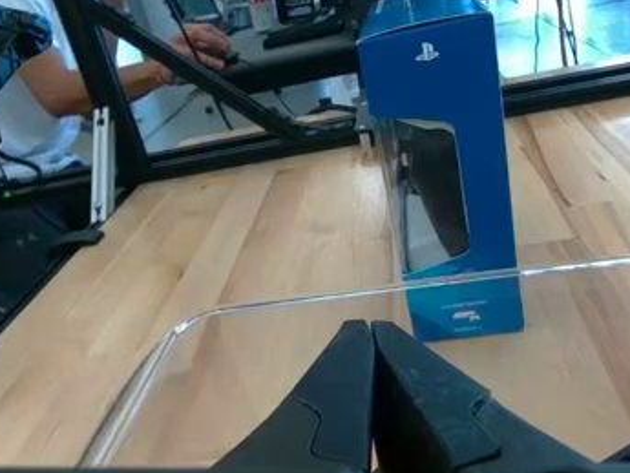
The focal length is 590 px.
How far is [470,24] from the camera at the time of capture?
0.908 ft

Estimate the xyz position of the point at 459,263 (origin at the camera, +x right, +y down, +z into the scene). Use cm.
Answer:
(8.3, 1.6, 33.8)

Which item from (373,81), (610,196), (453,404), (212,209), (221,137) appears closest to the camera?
(453,404)

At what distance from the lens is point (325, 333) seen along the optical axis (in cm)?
39.7

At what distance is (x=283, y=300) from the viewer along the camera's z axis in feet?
1.455

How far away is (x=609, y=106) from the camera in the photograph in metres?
0.660

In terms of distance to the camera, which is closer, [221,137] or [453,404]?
[453,404]

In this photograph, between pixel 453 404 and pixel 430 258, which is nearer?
pixel 453 404

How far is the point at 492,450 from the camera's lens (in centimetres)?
6.1

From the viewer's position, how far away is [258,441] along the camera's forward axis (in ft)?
0.208

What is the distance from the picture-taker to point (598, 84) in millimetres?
695

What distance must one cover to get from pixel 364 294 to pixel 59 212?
0.554 m

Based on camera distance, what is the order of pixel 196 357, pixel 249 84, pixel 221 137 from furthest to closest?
pixel 249 84
pixel 221 137
pixel 196 357

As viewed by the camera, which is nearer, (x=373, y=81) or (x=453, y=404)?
(x=453, y=404)

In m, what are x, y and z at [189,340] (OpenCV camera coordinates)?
(-0.090, 0.074, 0.424)

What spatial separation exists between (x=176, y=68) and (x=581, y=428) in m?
0.604

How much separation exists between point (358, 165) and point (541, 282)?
0.316m

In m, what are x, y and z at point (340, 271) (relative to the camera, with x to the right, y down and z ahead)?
(0.020, 0.027, 0.466)

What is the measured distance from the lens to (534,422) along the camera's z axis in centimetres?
28.9

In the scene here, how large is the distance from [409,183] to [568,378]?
0.441 ft

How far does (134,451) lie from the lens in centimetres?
33.4

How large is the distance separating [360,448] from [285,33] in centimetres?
122.1

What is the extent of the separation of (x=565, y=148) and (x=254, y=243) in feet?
1.045
